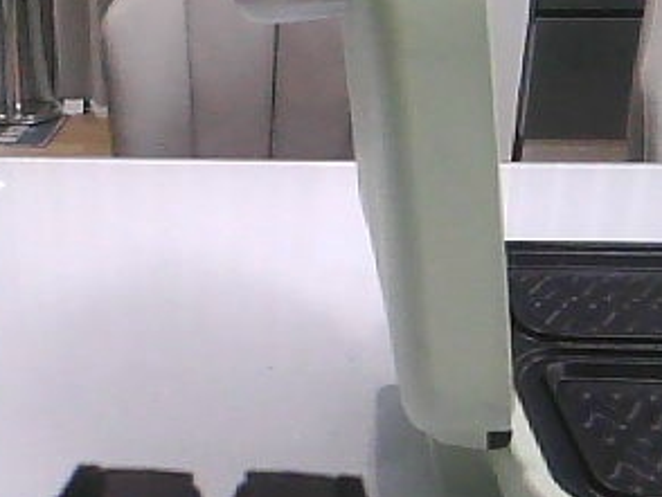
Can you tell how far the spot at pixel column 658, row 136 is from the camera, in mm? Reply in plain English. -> Looks like 1267 millimetres.
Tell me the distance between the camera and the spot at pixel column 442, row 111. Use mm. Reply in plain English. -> Roughly 298 millimetres from the viewpoint.
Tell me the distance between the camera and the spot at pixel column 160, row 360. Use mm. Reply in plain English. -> That's 571 millimetres.
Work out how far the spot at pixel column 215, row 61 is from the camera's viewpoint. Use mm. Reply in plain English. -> I'd estimate 1566 millimetres.
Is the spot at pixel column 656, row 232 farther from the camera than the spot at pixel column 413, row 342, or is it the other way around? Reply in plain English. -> My answer is the spot at pixel column 656, row 232.
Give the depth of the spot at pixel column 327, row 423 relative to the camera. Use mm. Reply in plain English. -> It's roughly 516 millimetres from the lens.
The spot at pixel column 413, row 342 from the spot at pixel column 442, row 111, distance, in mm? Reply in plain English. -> Looks like 71 millimetres.
